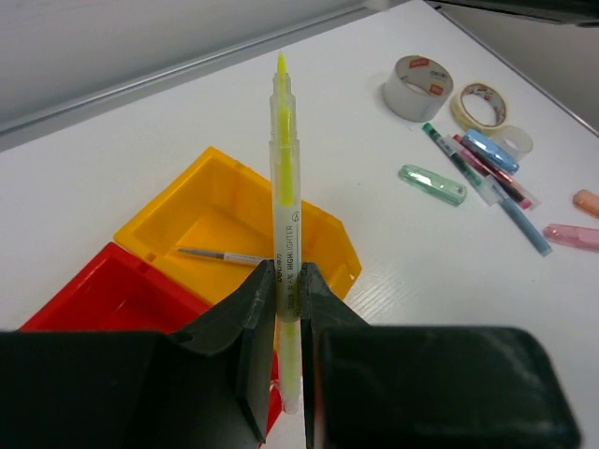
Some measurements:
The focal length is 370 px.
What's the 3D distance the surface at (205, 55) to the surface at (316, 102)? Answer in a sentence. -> That's roughly 0.178 m.
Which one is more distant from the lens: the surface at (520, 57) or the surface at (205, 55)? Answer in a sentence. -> The surface at (520, 57) is the farther one.
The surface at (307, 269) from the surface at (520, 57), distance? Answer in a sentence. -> The distance is about 0.741 m.
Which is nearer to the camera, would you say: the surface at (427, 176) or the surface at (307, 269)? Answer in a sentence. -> The surface at (307, 269) is closer to the camera.
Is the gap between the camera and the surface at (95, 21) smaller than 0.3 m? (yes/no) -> no
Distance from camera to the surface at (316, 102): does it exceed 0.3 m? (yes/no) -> yes
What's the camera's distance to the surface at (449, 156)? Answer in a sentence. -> It's 0.484 m away.
